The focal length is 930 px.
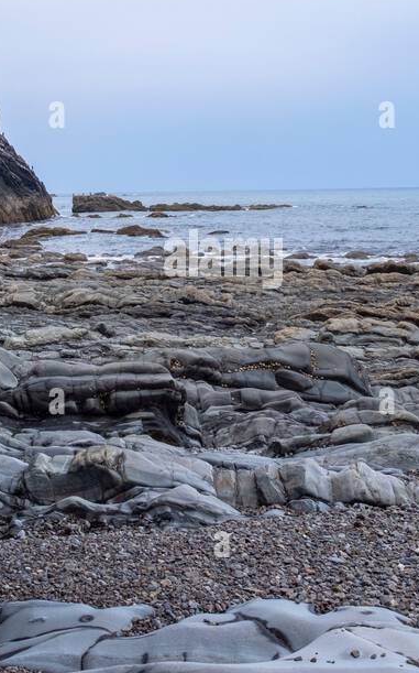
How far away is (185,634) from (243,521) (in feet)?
10.3

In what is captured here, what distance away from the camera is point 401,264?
118 ft

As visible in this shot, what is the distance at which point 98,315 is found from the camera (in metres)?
23.0

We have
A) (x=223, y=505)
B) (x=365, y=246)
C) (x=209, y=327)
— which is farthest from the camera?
(x=365, y=246)

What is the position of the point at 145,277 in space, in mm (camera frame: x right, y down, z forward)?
(-2199, -2059, 32085)

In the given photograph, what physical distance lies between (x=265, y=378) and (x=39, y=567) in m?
8.58

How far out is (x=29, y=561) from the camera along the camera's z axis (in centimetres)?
785

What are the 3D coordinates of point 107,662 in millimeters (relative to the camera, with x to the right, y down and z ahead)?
(-614, 1955, 5657)

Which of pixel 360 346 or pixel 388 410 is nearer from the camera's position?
pixel 388 410

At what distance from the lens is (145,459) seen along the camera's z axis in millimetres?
9927

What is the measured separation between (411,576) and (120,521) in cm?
307

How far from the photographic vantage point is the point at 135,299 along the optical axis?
81.2 ft

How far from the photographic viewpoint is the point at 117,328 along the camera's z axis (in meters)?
19.7

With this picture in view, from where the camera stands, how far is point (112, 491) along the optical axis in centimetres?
958

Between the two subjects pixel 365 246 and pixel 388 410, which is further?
pixel 365 246

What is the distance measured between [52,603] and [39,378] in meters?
6.23

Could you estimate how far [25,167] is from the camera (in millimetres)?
79369

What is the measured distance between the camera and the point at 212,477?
10.0 meters

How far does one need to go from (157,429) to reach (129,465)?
2172 millimetres

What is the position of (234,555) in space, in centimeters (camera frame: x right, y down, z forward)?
(21, 181, 774)

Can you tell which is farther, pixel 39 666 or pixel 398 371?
pixel 398 371

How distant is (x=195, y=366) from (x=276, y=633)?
10.2 m

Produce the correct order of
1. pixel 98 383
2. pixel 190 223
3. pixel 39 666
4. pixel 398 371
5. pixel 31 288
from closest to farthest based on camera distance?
1. pixel 39 666
2. pixel 98 383
3. pixel 398 371
4. pixel 31 288
5. pixel 190 223
